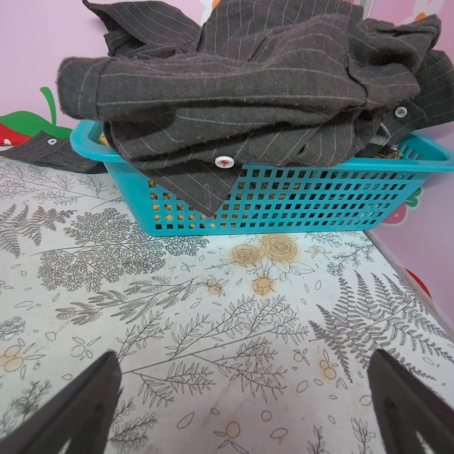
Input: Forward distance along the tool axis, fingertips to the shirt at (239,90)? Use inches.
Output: 3
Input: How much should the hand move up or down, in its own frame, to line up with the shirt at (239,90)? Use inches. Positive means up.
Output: 3
